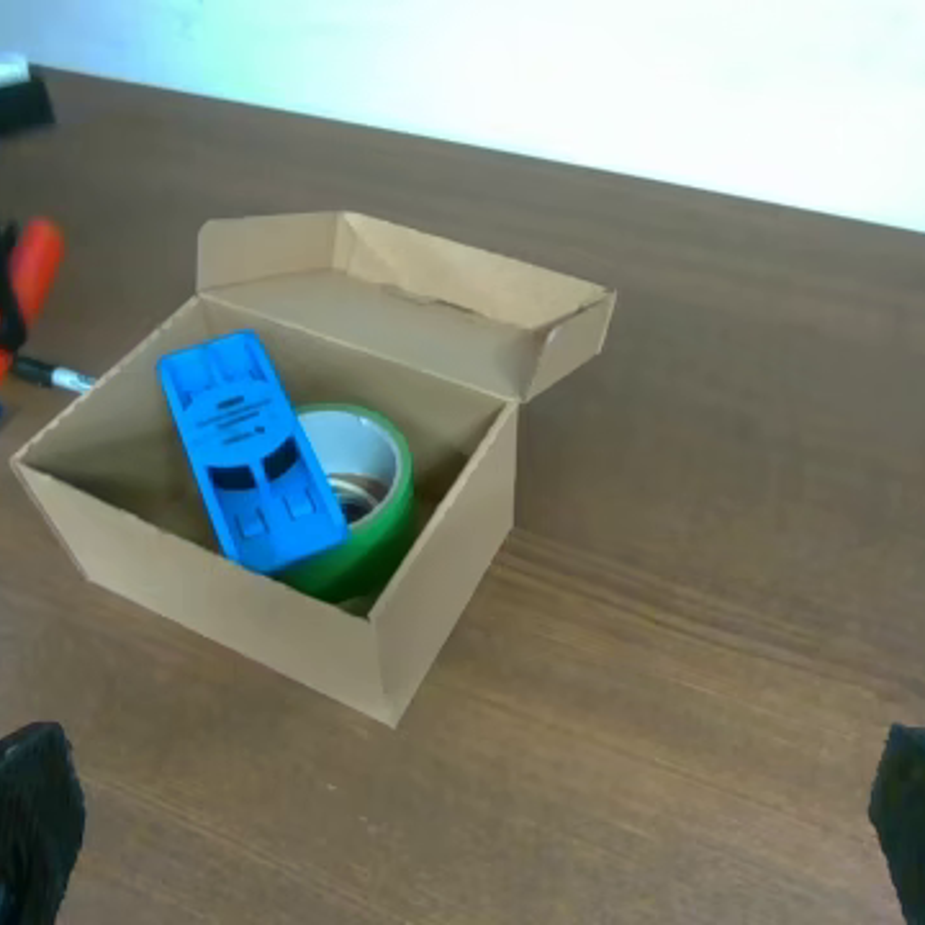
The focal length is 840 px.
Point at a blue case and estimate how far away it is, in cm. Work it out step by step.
Position in the image: (265, 489)
Edges: (195, 474), (299, 429)
Apparent size = sqrt((299 - 195)^2 + (474 - 429)^2) = 113 px
Real size: about 5.0 cm
Depth = focal length * real size / apparent size = 840 * 5.0 / 113 = 37.2 cm
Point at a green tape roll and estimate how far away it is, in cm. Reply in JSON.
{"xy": [363, 450], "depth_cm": 43.0}
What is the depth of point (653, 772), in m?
0.384
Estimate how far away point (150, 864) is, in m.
0.359
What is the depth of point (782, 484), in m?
0.495
